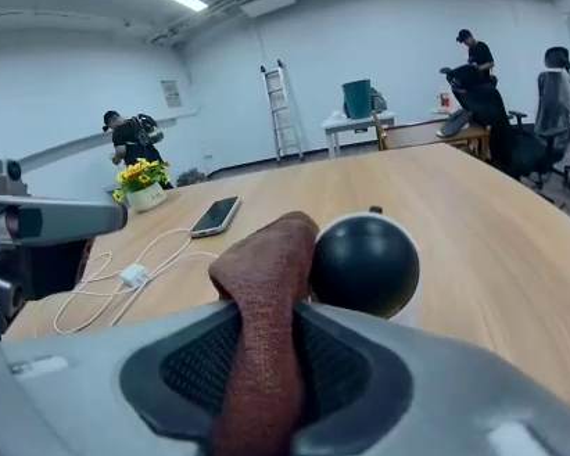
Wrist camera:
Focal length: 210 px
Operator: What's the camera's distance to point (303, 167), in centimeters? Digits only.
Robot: 64.1
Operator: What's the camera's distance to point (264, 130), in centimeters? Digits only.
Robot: 373.8
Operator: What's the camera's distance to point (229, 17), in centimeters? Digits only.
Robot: 264.9
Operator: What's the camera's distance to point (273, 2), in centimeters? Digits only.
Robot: 214.1
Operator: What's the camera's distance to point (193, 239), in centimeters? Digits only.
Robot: 39.3
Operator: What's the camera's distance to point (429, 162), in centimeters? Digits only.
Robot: 43.7
